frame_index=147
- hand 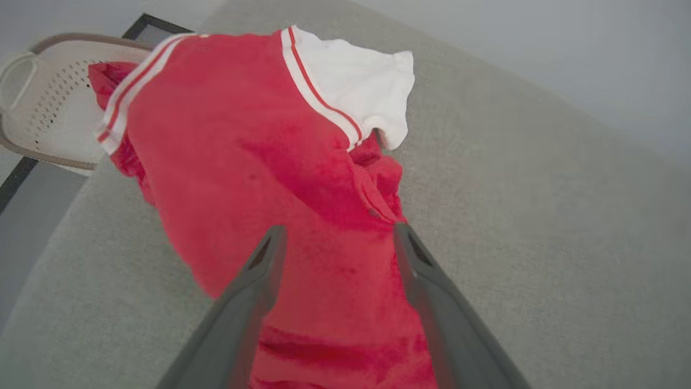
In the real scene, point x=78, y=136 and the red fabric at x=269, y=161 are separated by 57.0 cm, point to point.
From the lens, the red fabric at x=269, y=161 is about 20.3 cm away.
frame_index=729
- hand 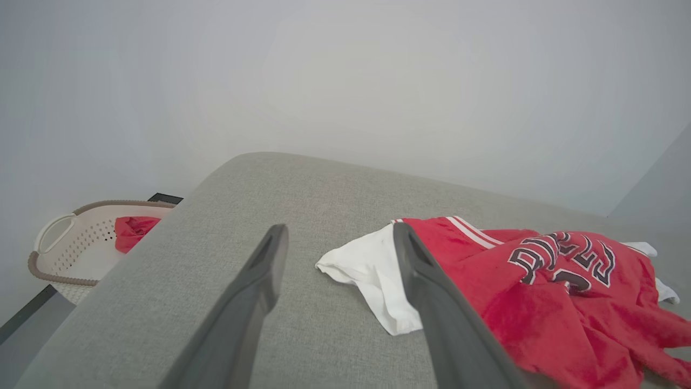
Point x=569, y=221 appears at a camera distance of 45.4 cm.
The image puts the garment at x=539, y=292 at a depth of 24.9 cm.
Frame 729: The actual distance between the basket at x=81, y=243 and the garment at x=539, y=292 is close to 92.0 cm.
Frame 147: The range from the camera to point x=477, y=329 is 6.3 cm.
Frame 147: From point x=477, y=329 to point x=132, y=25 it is 93.9 cm.
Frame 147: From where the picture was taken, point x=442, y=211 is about 24.7 cm away.
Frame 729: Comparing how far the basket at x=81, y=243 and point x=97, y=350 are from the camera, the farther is the basket at x=81, y=243.
